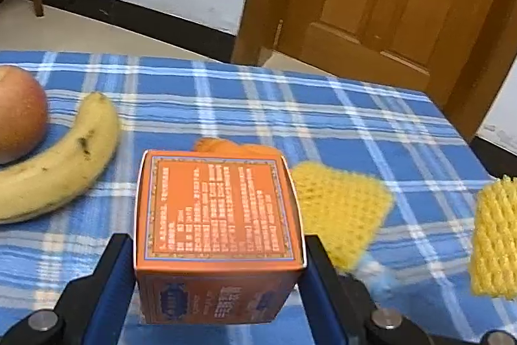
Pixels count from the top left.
<question>21 millimeters of clearance, enough for the orange box? (Y/N)</question>
<answer>N</answer>
<question>Which is at a greater distance from the camera, the orange box or the banana?</question>
<answer>banana</answer>
